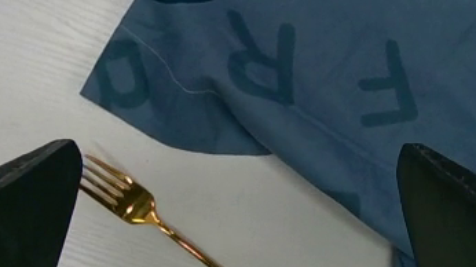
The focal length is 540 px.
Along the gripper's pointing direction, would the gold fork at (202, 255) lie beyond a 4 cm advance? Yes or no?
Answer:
yes
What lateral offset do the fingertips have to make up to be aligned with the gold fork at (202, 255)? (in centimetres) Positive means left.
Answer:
3.0
